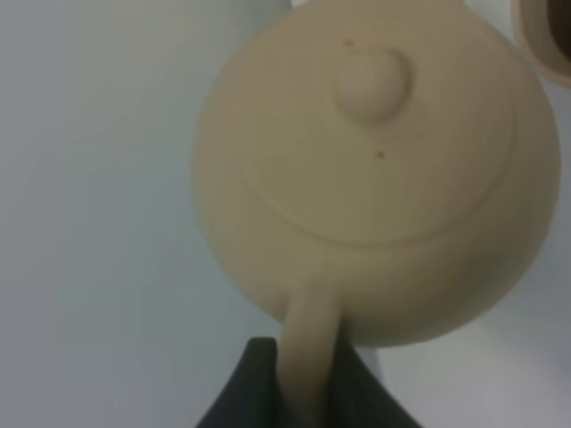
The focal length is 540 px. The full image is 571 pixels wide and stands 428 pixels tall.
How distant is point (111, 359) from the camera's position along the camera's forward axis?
33.8cm

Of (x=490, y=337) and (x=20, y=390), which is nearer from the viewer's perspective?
(x=490, y=337)

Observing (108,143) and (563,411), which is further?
(108,143)

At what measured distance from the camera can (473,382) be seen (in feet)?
0.724

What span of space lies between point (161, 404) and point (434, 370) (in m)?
0.185

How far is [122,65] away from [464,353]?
24.7 cm

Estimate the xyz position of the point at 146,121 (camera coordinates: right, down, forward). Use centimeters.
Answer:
(-8.4, -5.5, 33.3)

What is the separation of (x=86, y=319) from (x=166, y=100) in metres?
0.143

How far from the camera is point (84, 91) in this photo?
32.4 centimetres

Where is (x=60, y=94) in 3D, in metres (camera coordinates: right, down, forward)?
(-0.131, -0.069, 0.322)

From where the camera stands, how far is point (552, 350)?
18.9 centimetres

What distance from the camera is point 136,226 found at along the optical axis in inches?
13.21

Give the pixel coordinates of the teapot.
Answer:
(375,170)

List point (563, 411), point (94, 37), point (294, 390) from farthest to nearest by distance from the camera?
point (94, 37)
point (563, 411)
point (294, 390)

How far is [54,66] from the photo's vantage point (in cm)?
32.0

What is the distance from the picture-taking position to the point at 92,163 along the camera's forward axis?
1.076 ft

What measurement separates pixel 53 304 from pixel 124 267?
0.151ft

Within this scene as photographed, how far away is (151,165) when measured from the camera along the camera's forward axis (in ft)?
1.098
